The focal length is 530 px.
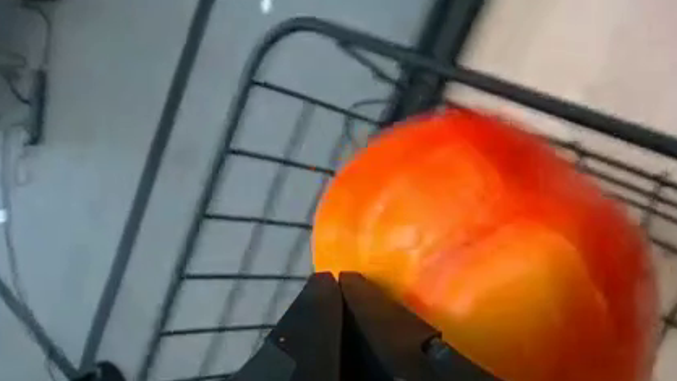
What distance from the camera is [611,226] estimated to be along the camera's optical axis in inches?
4.35

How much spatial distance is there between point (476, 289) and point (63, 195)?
2.069 metres

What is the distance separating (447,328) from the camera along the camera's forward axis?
9.3 cm

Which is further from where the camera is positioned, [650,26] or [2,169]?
[2,169]

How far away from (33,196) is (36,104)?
363 millimetres

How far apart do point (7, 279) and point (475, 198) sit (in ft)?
7.922

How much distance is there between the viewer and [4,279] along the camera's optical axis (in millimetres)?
2054

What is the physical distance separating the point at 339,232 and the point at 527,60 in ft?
0.617

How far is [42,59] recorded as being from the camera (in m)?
1.955

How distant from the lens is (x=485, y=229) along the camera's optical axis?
10.2 centimetres

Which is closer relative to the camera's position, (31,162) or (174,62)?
(174,62)

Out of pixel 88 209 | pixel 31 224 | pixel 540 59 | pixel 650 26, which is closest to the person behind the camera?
pixel 650 26

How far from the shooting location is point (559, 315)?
96 mm

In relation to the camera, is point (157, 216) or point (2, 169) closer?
point (157, 216)

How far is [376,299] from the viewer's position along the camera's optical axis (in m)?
0.090

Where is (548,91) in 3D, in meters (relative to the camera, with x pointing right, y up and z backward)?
(0.098, 0.046, -0.257)

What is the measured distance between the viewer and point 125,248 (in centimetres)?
168.5

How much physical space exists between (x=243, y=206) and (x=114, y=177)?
2.072 ft

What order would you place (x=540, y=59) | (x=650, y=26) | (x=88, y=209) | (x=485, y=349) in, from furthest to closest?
(x=88, y=209)
(x=540, y=59)
(x=650, y=26)
(x=485, y=349)

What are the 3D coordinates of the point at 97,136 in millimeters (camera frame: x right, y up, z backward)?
(-845, 188, -1783)

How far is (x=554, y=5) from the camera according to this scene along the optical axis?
0.258m

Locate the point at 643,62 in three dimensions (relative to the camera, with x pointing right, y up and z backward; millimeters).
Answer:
(131, 55, -239)

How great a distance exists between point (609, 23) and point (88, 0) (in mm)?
1985
